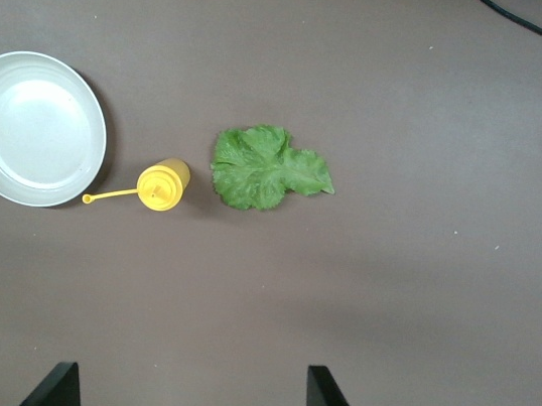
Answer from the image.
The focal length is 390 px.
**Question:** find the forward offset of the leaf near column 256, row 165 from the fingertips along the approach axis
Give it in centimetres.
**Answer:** 37.7 centimetres

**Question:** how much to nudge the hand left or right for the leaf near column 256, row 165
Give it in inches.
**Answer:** 2.4 inches right

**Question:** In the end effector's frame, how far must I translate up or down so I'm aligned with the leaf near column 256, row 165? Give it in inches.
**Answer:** 4.2 inches up

